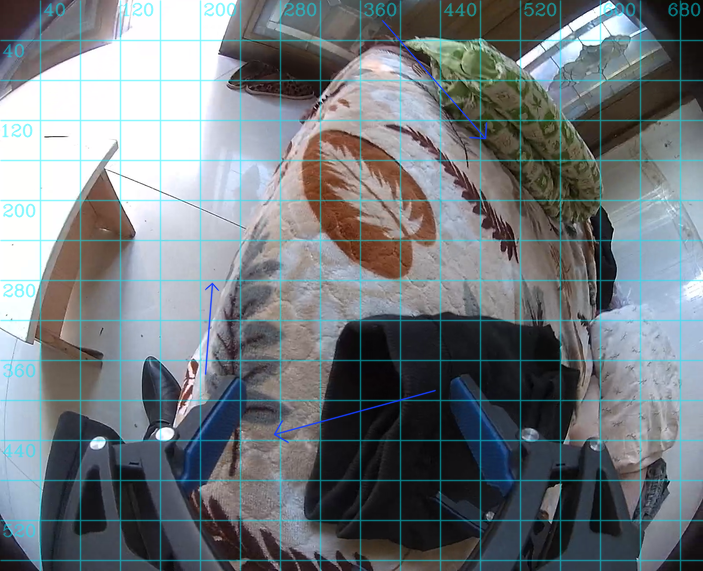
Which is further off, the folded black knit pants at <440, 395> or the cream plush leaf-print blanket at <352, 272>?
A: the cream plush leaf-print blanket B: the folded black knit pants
A
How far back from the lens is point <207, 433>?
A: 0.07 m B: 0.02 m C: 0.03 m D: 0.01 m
A
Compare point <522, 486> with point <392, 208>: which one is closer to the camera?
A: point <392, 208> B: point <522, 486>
B
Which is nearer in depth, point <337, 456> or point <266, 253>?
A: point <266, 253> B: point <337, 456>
B
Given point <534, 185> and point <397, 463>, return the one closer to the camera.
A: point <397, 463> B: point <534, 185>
A
